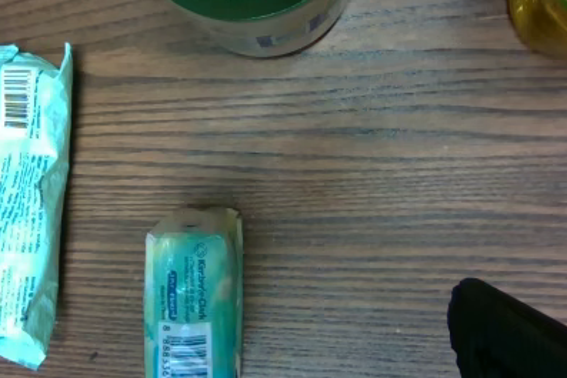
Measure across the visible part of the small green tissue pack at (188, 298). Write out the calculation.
True size ~ 3.2 cm
Opposite edges: (144, 298), (242, 298)
Size in pixels = 242 - 144 = 98 px
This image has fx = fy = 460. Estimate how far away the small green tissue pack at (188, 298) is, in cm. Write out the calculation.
Depth = focal length * true size / size in pixels = 460 * 3.2 / 98 = 15.0 cm
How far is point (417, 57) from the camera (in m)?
0.178
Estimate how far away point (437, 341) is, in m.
0.174
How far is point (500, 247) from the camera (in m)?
0.171
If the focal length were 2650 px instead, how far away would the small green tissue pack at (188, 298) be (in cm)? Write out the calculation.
Depth = focal length * true size / size in pixels = 2650 * 3.2 / 98 = 86.5 cm
